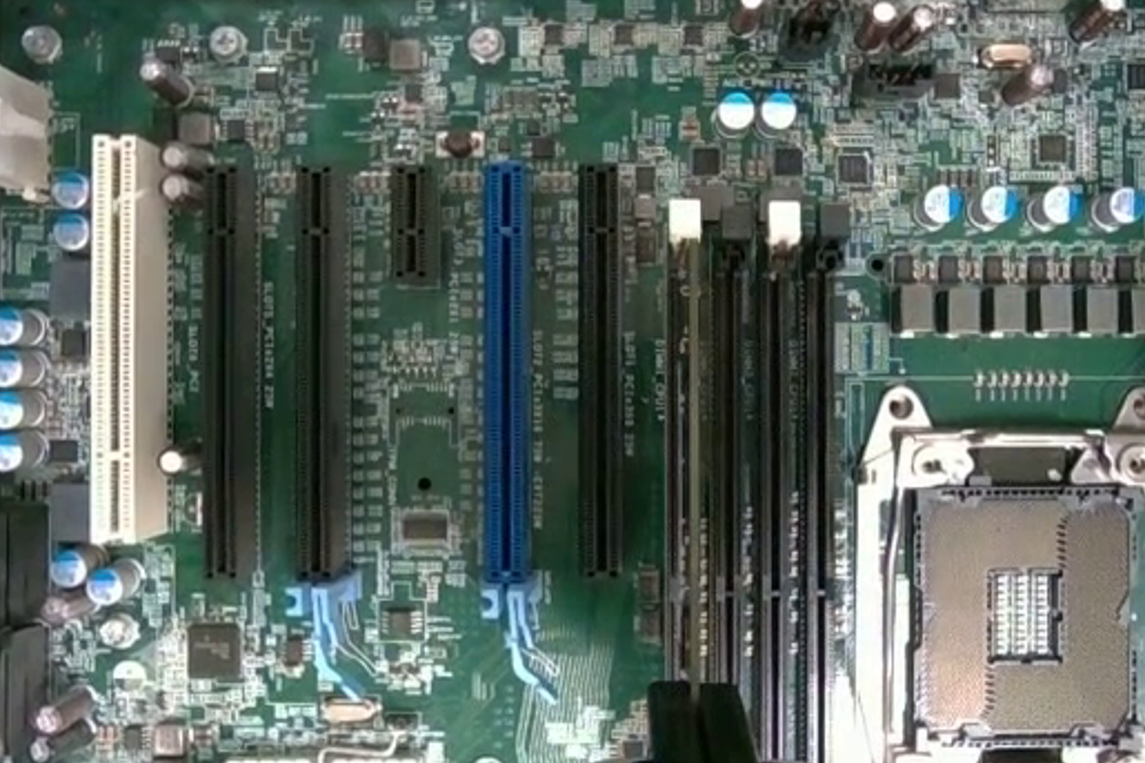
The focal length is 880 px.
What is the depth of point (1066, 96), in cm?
20.1
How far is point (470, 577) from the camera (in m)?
0.198
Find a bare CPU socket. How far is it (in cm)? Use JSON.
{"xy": [1023, 608], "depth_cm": 19.8}
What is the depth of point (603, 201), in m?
0.193
